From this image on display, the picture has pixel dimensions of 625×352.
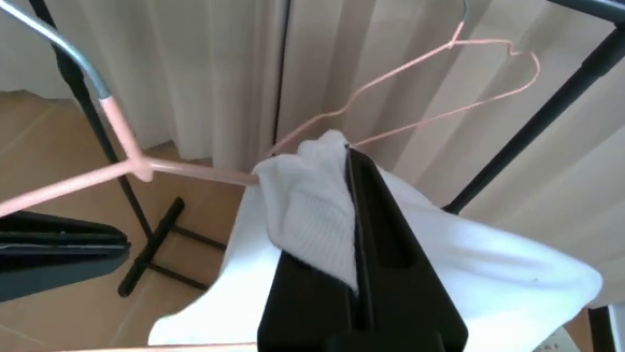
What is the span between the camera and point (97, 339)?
109.3cm

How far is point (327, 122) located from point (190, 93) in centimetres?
42.6

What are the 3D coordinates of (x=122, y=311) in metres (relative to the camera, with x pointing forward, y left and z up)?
(1.148, 0.639, -0.456)

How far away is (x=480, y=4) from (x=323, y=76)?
0.406 m

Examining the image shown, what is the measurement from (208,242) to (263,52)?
0.759 metres

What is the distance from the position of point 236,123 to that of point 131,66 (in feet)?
1.120

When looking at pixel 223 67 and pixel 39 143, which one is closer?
pixel 223 67

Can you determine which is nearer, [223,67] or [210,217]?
[223,67]

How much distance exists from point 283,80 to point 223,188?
622 mm

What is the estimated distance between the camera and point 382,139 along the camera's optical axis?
1030mm

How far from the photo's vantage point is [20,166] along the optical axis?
54.01 inches

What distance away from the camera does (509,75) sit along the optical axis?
0.728m

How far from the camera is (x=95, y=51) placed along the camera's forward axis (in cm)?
98.7

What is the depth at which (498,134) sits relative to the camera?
0.875 meters

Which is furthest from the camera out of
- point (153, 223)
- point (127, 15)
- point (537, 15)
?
point (153, 223)

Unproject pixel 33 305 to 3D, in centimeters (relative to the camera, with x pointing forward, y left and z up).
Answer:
(111.8, 91.6, -42.5)

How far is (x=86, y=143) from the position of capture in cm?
147.8

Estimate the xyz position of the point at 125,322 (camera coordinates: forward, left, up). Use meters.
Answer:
(1.132, 0.620, -0.485)

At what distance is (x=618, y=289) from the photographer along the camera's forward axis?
1169 millimetres

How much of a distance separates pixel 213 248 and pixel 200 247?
48mm

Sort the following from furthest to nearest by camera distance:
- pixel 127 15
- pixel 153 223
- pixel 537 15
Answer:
pixel 153 223, pixel 127 15, pixel 537 15

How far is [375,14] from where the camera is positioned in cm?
74.1

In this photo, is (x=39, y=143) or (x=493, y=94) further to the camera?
(x=39, y=143)
